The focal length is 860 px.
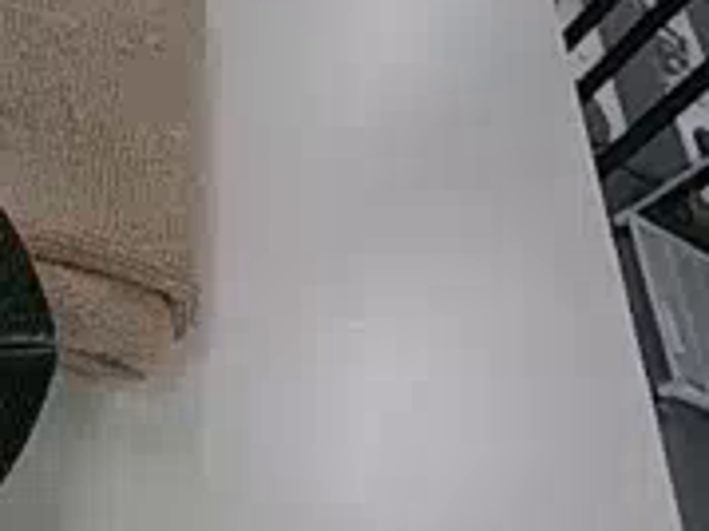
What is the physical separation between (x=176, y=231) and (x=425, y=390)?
4.51 inches

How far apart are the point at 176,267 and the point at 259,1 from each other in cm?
20.1

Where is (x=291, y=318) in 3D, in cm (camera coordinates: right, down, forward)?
(-2.2, 1.9, 29.4)

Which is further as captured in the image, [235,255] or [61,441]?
[235,255]

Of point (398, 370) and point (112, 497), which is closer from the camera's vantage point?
point (112, 497)

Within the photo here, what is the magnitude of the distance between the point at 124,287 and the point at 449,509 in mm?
131

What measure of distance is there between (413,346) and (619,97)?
2.749 meters

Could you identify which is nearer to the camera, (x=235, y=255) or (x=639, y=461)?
(x=235, y=255)

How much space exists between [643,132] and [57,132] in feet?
7.201

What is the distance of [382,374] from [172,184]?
0.102 meters

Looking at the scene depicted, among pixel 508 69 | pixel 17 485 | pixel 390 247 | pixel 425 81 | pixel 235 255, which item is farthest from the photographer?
pixel 508 69

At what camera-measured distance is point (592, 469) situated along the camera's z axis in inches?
13.37

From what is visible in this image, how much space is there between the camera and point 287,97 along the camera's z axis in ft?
1.212

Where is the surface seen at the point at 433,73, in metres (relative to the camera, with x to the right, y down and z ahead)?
(0.041, -0.099, 0.456)

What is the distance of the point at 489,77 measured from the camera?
0.491 metres

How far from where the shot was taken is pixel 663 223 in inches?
99.06

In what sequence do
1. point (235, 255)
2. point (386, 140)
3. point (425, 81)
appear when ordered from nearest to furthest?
point (235, 255) < point (386, 140) < point (425, 81)

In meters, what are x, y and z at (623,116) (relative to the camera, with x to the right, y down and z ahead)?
(0.853, -0.466, 2.789)

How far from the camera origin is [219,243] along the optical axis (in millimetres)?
296

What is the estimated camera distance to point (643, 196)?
2.519m

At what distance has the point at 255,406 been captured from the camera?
263mm

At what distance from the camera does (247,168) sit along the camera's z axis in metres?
0.328

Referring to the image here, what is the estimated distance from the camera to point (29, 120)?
0.237 meters
